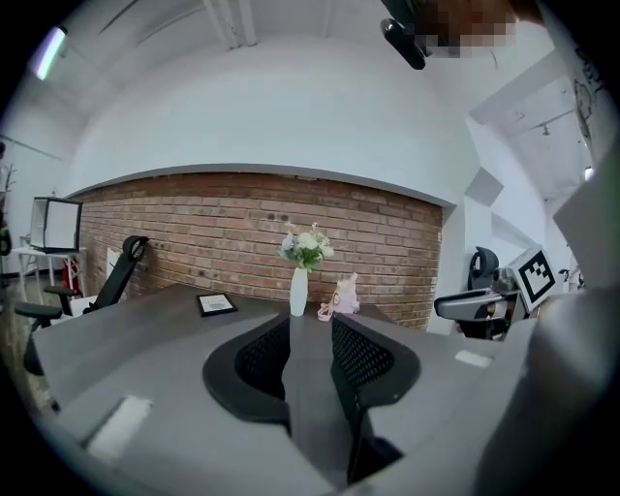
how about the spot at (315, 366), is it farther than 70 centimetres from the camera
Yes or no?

no

